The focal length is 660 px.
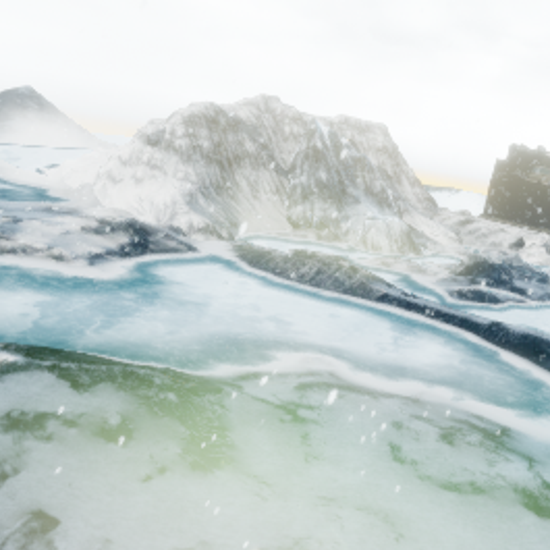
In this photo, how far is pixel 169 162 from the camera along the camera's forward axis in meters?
29.8

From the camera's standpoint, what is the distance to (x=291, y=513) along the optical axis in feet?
28.8

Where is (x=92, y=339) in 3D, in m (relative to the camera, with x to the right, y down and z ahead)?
(-4.05, 1.49, 15.52)

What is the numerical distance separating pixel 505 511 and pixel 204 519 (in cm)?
443

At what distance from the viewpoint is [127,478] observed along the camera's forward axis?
8.94 meters

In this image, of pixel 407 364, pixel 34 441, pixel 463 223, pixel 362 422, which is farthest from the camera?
pixel 463 223

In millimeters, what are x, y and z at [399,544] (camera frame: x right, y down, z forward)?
(1651, 3536, 8437)

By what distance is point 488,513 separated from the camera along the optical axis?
938 centimetres

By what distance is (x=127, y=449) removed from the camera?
9521 mm

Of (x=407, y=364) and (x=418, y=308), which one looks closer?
(x=407, y=364)

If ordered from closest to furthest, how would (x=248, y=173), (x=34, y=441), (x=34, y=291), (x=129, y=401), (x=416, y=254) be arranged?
1. (x=34, y=441)
2. (x=129, y=401)
3. (x=34, y=291)
4. (x=416, y=254)
5. (x=248, y=173)

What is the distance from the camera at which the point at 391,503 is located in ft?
30.9

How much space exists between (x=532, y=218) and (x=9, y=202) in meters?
29.3

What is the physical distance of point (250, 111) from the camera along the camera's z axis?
3666cm

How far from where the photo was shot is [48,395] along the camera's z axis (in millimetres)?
10310

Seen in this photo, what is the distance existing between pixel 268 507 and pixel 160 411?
2.53m

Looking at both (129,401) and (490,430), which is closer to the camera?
(129,401)

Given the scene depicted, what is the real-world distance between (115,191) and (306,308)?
13.0 m

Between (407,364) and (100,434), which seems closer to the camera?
(100,434)

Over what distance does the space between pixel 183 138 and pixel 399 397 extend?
65.9 ft

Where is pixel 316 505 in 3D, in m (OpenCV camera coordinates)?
(0.61, 3.19, 9.05)

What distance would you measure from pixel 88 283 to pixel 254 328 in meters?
5.00

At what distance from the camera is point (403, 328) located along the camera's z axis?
19.4 metres
